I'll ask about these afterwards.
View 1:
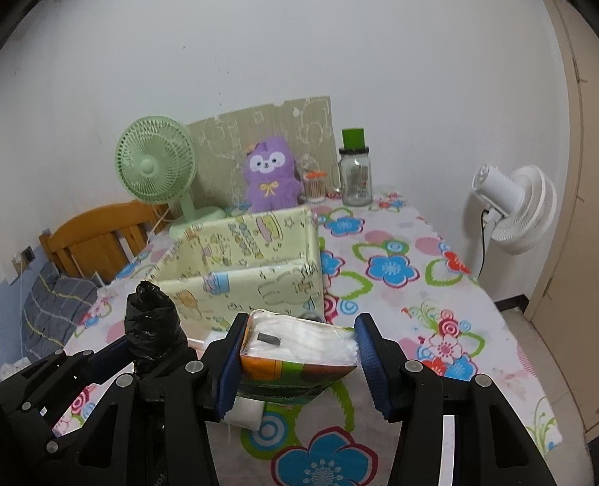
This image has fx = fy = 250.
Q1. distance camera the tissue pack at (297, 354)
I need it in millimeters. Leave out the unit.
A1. 95

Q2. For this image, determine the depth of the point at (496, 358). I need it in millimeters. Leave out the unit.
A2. 180

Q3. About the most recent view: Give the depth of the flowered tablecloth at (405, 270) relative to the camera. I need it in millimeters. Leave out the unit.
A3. 345

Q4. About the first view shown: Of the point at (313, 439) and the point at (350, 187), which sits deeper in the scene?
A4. point at (350, 187)

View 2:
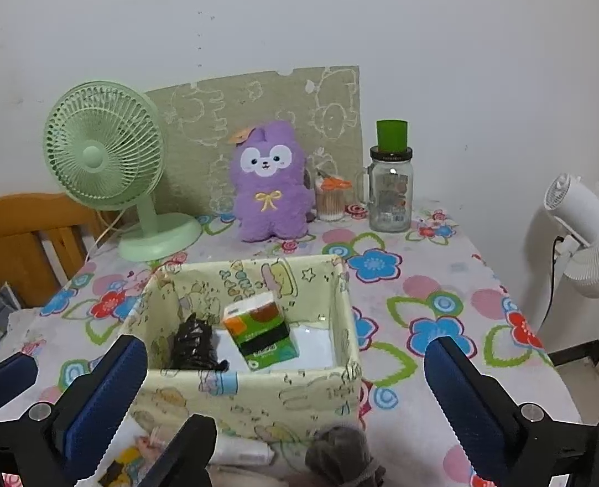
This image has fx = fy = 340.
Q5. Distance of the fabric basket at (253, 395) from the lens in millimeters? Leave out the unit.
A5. 219

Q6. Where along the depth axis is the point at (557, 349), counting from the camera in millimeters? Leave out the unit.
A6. 974

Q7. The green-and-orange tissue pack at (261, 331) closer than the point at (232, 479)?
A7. No

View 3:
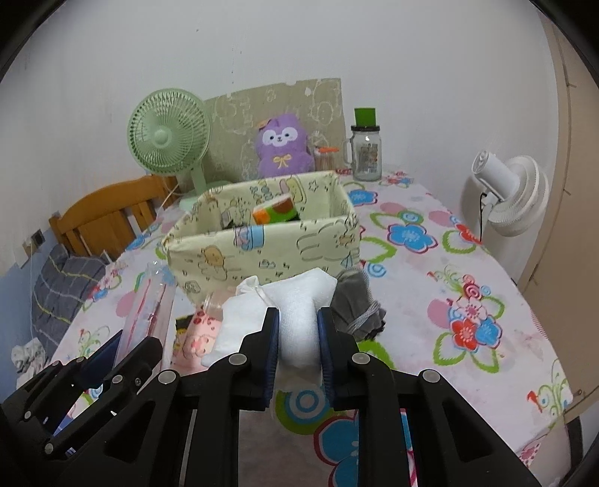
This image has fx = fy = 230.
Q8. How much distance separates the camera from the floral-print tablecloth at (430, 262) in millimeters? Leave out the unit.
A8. 276

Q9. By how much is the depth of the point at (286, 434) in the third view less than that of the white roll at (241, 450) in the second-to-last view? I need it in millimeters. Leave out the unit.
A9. 88

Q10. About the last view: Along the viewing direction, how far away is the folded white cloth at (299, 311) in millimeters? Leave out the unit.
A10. 119

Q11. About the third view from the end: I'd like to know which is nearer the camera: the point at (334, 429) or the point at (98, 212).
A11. point at (334, 429)

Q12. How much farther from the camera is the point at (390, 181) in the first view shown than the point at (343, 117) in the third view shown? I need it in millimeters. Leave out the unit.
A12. 121

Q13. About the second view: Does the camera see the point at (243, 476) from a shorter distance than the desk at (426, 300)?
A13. Yes

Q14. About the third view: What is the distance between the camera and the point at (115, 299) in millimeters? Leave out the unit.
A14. 299

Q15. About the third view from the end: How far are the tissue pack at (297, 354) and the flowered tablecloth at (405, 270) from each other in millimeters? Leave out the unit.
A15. 297

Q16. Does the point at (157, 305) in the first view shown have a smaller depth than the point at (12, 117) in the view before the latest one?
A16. Yes

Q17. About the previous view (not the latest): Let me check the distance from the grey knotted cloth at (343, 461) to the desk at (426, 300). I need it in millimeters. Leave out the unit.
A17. 265

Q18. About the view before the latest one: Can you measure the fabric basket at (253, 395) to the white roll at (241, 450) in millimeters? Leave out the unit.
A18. 60

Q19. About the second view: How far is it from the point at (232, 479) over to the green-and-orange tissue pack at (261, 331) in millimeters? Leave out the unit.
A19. 142

